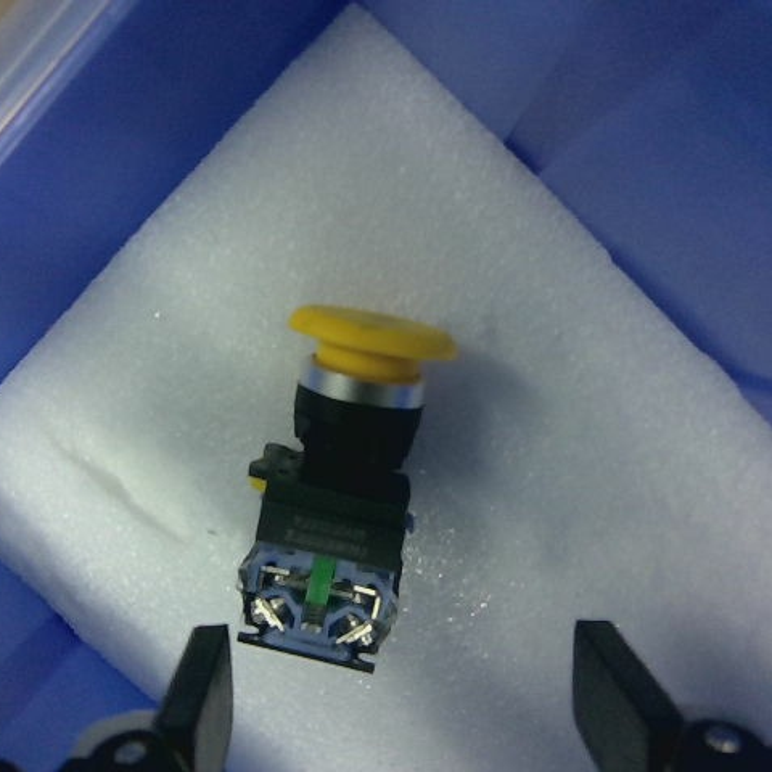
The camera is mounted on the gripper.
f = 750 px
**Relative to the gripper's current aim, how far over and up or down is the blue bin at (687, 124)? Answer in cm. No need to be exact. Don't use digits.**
Right four centimetres, up ten centimetres

